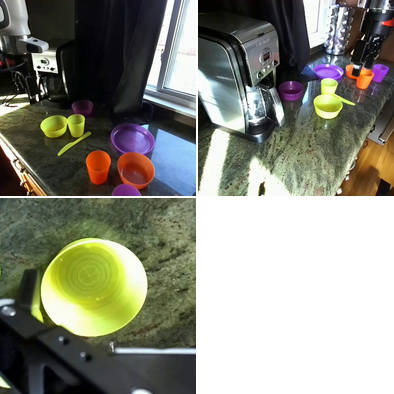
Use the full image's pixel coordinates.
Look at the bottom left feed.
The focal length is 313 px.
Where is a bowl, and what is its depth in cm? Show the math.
Location: (94, 286)
Endpoints: (49, 263), (139, 311)
Size in pixels = sqrt((139 - 49)**2 + (311 - 263)**2) = 102 px
Physical size ~ 12.1 cm
Distance from the camera = focal length * physical size / size in pixels = 313 * 12.1 / 102 = 37.1 cm
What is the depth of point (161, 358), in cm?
9.3
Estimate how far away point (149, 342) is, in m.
0.44
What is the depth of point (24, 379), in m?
0.10
